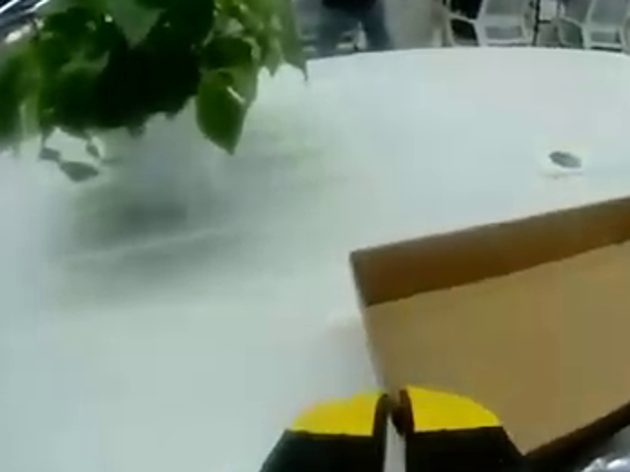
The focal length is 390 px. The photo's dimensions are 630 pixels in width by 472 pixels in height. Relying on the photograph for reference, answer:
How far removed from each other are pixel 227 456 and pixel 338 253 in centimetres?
19.6

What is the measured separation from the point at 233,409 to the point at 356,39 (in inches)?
111.15

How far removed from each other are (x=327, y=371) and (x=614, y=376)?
0.593 ft

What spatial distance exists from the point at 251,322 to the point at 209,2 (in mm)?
288

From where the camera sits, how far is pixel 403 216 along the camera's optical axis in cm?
36.6

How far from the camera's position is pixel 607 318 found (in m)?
0.159

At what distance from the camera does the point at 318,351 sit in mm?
268

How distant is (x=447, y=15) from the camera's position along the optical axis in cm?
226.4

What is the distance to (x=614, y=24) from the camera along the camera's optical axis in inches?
80.59

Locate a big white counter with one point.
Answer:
(73, 369)

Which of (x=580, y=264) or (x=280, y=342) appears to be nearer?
(x=580, y=264)

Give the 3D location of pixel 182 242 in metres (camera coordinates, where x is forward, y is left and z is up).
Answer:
(0.392, 0.142, -0.007)

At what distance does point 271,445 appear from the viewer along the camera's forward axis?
0.217m

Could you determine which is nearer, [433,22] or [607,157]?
[607,157]

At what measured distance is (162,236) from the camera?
1.333ft

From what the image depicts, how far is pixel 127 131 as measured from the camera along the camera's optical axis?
0.324 metres

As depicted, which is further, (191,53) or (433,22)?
(433,22)

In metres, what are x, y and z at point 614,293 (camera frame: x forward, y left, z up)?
(0.176, -0.175, -0.037)
